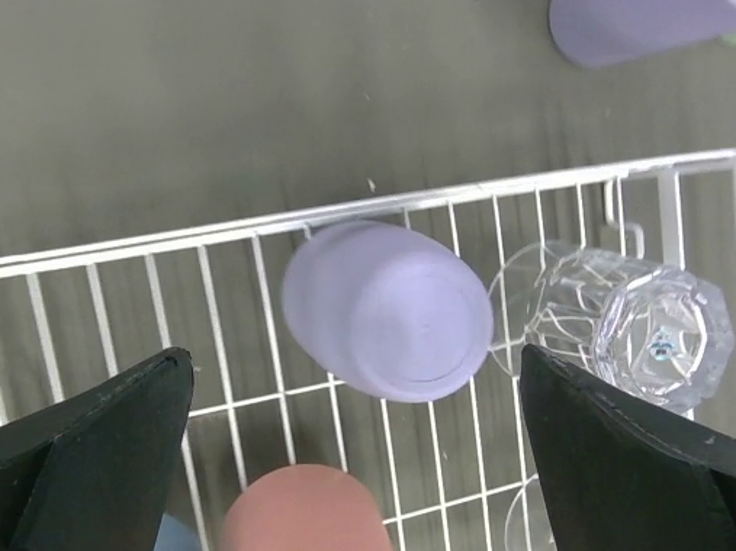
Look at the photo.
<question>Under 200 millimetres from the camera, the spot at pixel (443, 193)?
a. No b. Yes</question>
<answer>a. No</answer>
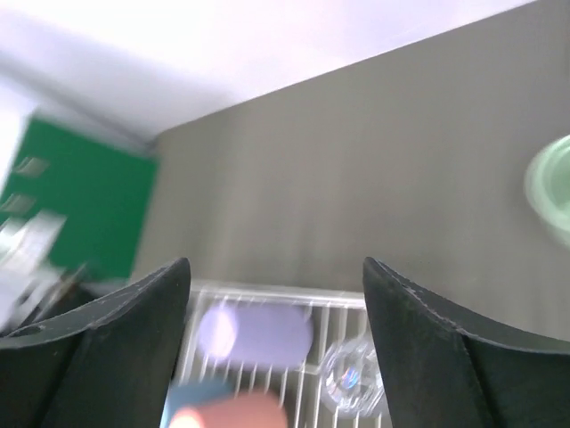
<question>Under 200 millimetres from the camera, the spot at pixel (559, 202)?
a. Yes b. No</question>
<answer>b. No</answer>
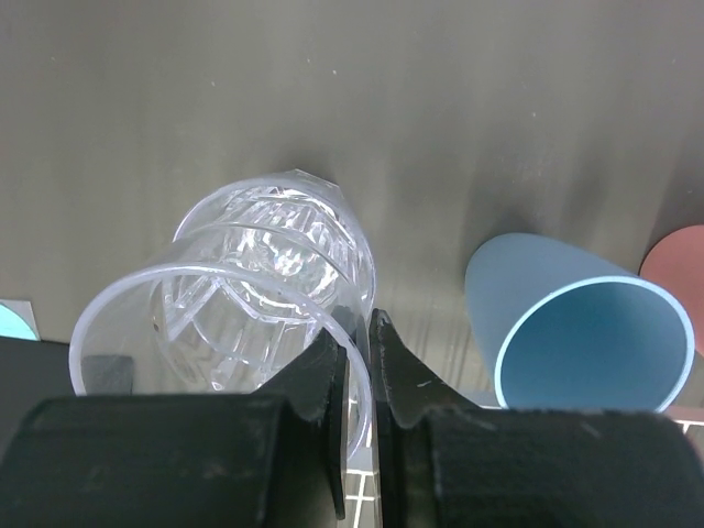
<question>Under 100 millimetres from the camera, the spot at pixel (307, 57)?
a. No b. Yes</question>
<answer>a. No</answer>
